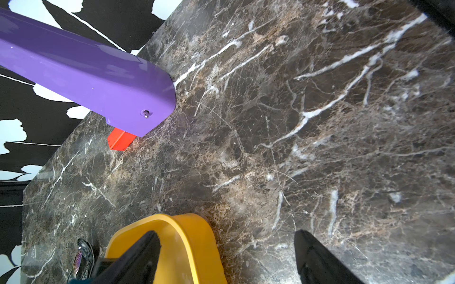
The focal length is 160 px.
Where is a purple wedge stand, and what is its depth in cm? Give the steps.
Pixel: (108, 80)
Endpoints: (70, 99), (94, 41)
Size in the image = sqrt((94 - 70)^2 + (99 - 41)^2) = 63 px
Physical size: about 8.2 cm
Distance = focal length * physical size / size in the image = 160 * 8.2 / 63 = 20.8 cm
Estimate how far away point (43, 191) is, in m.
0.539
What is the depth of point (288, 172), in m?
0.188
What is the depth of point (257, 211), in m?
0.199
